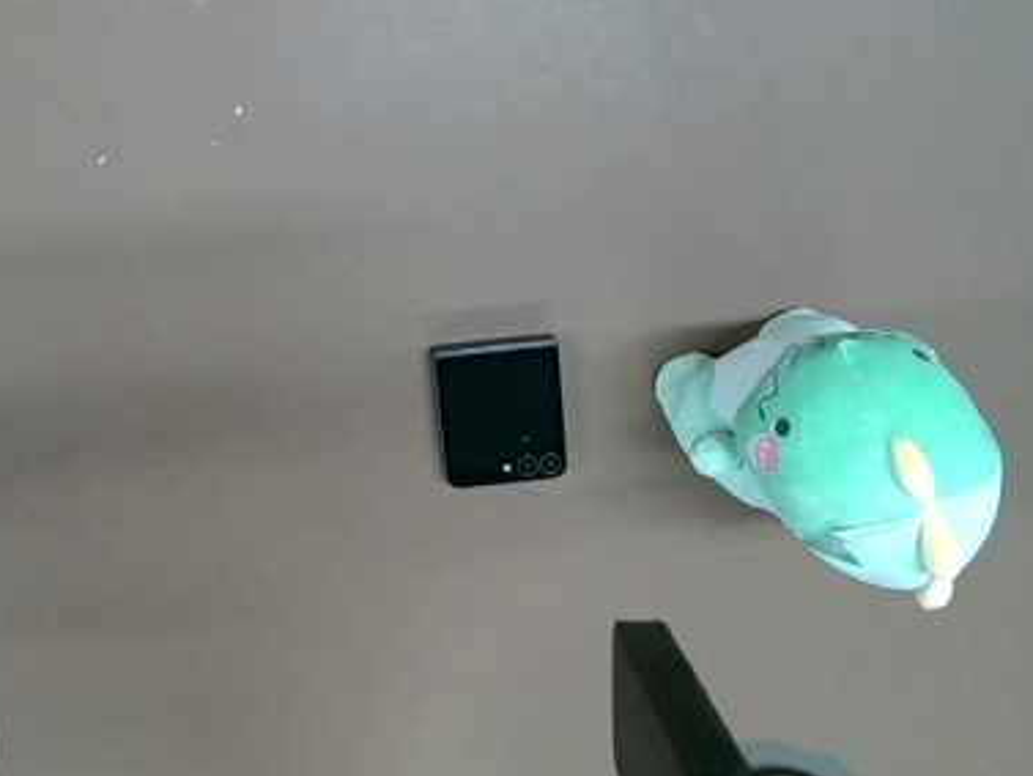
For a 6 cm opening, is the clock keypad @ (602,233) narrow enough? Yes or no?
no clock keypad visible
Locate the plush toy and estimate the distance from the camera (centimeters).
(848,451), 44.0 cm
